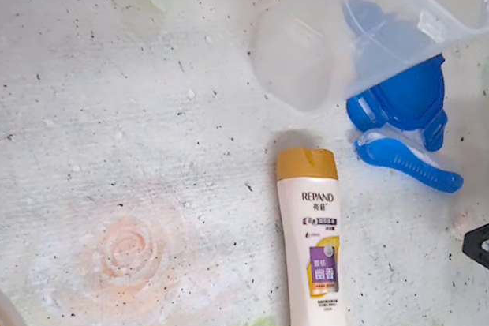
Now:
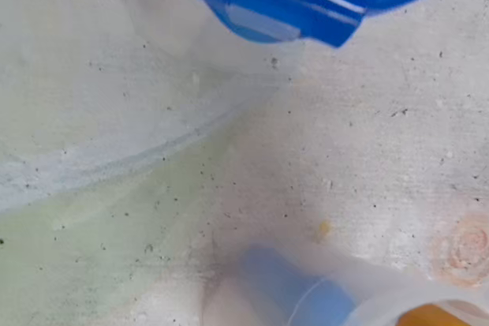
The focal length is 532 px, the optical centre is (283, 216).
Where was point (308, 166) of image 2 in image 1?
out of view
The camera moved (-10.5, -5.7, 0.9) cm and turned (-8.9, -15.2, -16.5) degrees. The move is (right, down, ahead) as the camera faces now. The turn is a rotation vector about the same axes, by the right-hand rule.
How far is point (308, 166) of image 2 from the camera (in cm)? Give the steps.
Match in image 1: out of view, so can't triangulate
Depth: about 25.8 cm
